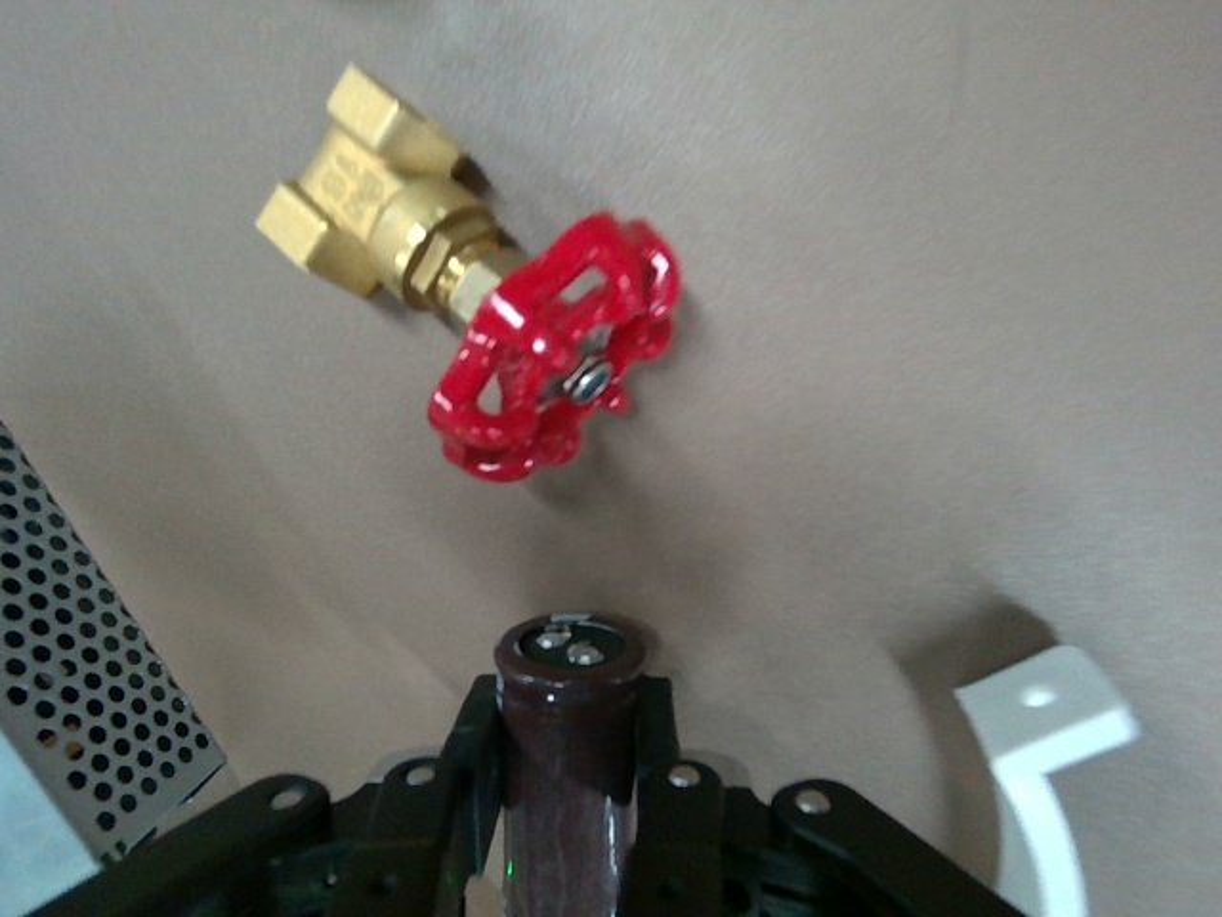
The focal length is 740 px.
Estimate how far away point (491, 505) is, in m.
0.162
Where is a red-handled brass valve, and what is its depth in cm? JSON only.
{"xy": [379, 214], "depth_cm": 12.7}
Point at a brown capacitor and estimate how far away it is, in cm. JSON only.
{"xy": [569, 667], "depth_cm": 14.1}
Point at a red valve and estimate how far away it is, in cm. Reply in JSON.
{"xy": [558, 354], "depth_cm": 10.8}
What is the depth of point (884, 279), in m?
0.142
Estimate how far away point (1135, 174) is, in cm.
13.3
